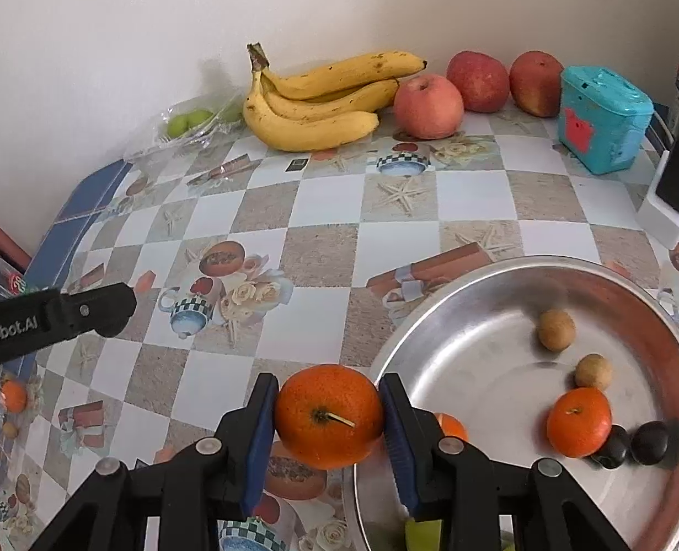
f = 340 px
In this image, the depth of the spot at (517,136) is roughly 29.9 cm.
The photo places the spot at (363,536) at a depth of 13.2 cm.
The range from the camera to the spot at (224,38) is 37.9 cm.
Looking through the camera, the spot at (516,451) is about 16.1 cm away.
